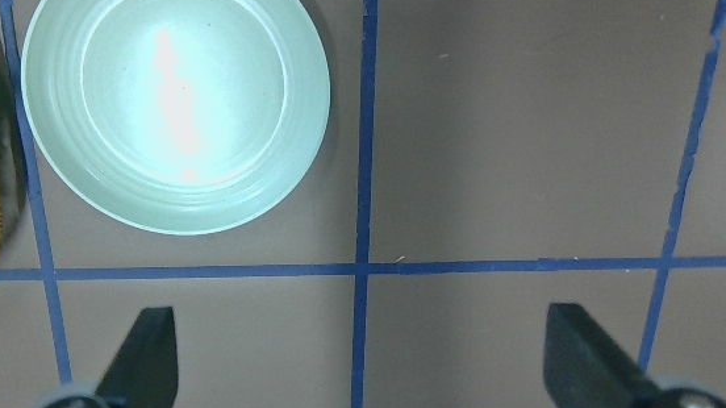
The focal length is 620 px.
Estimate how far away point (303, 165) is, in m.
0.42
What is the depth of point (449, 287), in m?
0.48
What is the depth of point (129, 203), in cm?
42.9
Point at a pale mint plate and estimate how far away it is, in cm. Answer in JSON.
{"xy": [175, 70], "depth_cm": 41.1}
